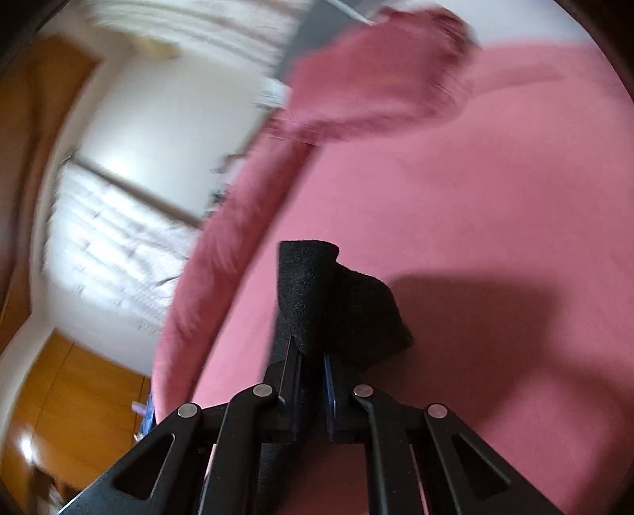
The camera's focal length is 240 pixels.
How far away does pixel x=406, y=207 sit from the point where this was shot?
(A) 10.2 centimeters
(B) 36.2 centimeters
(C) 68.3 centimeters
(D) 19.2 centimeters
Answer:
B
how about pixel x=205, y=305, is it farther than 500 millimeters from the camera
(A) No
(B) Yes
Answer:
B
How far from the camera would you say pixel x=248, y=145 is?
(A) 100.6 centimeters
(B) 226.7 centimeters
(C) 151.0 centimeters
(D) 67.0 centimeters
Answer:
B
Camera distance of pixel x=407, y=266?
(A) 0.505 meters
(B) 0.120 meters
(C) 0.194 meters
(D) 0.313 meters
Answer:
D
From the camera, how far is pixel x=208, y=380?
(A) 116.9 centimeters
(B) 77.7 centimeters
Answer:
B
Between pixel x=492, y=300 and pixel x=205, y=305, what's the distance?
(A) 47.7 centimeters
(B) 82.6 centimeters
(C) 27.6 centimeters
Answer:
B
